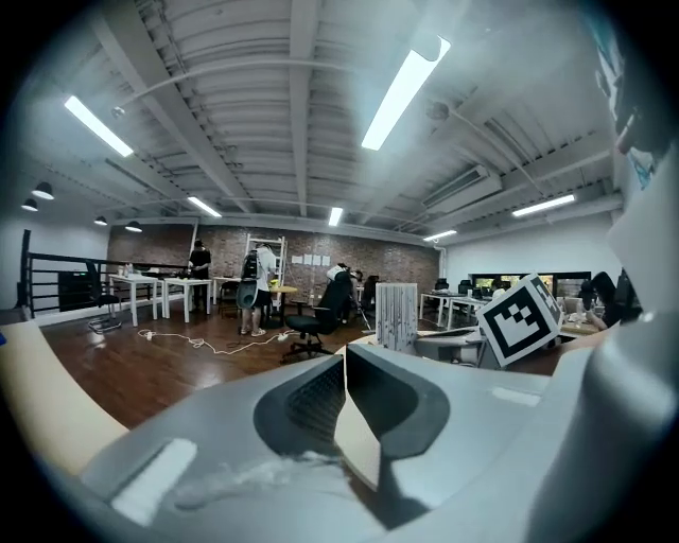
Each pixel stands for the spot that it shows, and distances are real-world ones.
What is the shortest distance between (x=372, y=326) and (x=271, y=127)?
3.804m

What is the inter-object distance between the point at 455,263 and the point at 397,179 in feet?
13.577

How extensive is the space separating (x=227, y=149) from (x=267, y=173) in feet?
2.990

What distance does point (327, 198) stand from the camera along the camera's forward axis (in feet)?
12.310

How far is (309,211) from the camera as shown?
14.801ft

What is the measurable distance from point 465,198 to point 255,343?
4358mm

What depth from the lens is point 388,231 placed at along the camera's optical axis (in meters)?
4.905

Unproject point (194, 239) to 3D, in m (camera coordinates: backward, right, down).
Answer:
(-3.858, -4.502, -0.855)

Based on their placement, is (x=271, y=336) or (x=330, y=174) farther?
(x=330, y=174)

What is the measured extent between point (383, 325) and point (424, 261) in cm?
596.0

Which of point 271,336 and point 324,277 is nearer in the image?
point 271,336

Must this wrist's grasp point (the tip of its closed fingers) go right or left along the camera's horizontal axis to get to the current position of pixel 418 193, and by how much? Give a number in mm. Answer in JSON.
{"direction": "right", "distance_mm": 1632}

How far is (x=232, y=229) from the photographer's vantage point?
14.001 feet

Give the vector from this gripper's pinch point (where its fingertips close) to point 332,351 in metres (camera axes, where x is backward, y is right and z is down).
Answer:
(-1.889, -0.129, 1.085)

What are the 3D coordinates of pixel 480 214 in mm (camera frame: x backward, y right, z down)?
(-3316, 3624, -1372)

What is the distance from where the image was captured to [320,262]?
472.0 centimetres

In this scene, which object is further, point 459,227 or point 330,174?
point 459,227

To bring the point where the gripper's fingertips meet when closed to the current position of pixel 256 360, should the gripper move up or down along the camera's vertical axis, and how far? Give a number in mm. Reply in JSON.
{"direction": "down", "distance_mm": 1033}

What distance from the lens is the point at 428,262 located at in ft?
17.778

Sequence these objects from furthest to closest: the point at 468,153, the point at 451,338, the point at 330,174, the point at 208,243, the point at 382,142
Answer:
the point at 208,243 → the point at 330,174 → the point at 468,153 → the point at 382,142 → the point at 451,338

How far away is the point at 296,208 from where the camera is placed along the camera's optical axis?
4342 millimetres

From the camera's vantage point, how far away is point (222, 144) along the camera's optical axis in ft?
5.830

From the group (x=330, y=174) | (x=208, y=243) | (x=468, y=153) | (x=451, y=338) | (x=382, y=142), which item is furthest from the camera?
(x=208, y=243)

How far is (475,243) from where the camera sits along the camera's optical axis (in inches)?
163.40

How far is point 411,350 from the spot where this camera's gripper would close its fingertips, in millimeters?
171

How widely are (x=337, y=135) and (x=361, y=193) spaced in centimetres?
165.4

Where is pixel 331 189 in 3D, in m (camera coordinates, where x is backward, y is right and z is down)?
(-3.288, -0.220, -1.698)
